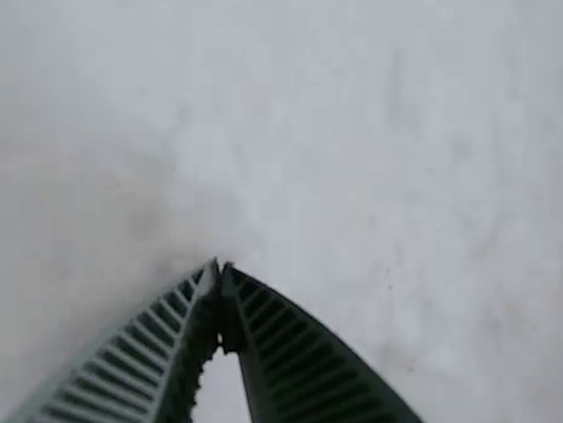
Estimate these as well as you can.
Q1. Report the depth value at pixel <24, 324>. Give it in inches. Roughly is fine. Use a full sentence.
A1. Pixel <24, 324> is at a depth of 5 inches.

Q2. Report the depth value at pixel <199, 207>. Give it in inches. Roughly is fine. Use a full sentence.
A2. Pixel <199, 207> is at a depth of 5 inches.

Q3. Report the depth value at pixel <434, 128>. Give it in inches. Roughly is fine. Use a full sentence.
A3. Pixel <434, 128> is at a depth of 5 inches.

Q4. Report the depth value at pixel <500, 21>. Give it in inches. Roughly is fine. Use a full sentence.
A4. Pixel <500, 21> is at a depth of 5 inches.

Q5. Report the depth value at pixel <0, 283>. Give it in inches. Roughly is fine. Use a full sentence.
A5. Pixel <0, 283> is at a depth of 5 inches.

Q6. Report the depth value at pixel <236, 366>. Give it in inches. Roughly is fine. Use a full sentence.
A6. Pixel <236, 366> is at a depth of 5 inches.

